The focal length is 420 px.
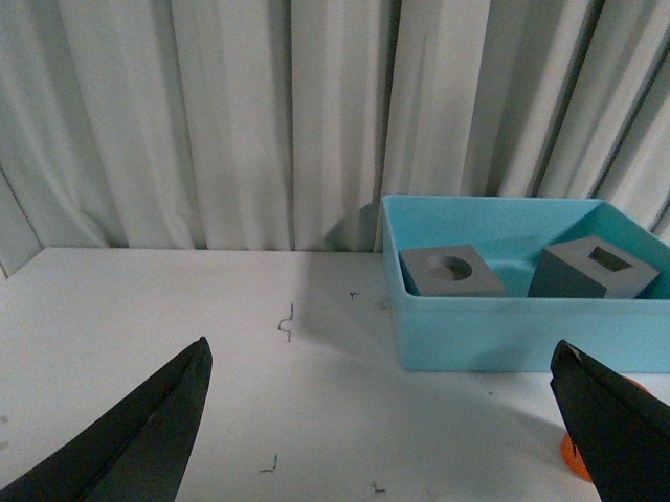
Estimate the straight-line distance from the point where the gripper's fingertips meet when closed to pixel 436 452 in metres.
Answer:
0.31

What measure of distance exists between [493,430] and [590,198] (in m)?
0.40

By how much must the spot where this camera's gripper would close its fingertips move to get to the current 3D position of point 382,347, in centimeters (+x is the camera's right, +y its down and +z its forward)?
(4.5, 8.1, 37.2)

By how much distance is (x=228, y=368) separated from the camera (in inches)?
17.52

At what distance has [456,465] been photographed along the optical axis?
354mm

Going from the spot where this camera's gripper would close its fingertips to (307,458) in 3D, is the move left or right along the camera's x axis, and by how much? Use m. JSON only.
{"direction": "left", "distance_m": 0.033}

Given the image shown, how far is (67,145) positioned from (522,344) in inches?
23.84

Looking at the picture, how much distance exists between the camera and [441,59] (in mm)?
478

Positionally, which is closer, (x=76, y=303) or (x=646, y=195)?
(x=76, y=303)

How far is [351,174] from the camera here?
57.2 centimetres

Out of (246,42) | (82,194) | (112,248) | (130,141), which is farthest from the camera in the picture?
(112,248)

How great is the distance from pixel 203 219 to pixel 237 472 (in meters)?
0.37

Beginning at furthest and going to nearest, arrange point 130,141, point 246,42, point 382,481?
point 130,141, point 246,42, point 382,481

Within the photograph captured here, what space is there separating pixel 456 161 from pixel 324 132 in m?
0.18

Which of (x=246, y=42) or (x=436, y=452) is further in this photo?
(x=246, y=42)

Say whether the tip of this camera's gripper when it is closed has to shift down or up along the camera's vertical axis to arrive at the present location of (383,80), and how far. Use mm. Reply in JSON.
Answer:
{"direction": "up", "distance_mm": 237}

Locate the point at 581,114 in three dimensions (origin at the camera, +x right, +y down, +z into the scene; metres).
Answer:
(0.314, -0.182, 0.528)

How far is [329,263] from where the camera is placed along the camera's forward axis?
0.62 meters

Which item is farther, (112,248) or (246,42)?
(112,248)

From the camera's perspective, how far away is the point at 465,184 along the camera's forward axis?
59.6 cm

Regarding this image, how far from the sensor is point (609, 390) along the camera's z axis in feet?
0.27

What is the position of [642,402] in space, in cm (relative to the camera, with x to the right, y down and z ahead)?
(5.7, 2.7, 7.7)

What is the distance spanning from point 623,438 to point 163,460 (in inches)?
3.43

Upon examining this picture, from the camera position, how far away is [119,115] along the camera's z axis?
511mm

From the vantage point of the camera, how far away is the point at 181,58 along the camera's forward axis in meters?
0.48

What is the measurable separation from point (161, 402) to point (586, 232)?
66.2 centimetres

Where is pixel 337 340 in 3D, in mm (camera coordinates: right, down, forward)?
(3, 96, 484)
